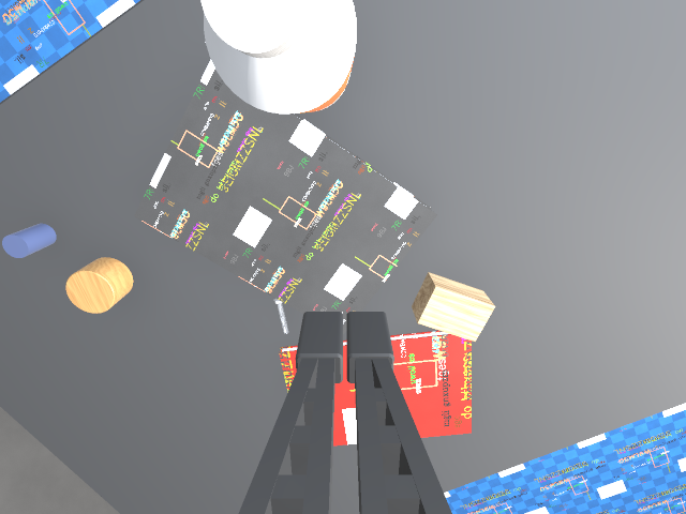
estimated depth of the spot at pixel column 64, row 319 ... 365 mm
closest to lens, the bottle near column 271, row 36 or the spot at pixel column 235, row 308 ... The bottle near column 271, row 36
line length the spot at pixel column 33, row 59 to the bottle near column 271, row 36 ... 1428 mm
the spot at pixel column 406, row 298 camera depth ... 357 mm
Distance (the block near column 451, row 307, the cylinder near column 99, row 285) ... 298 mm
measured depth of the spot at pixel column 39, row 403 ... 402 mm
estimated 3D distance, the bolt near column 282, row 316 to the spot at pixel column 235, row 308 ... 46 mm
spatial distance the spot at pixel column 406, row 298 to the book near column 280, row 203 ... 148 mm
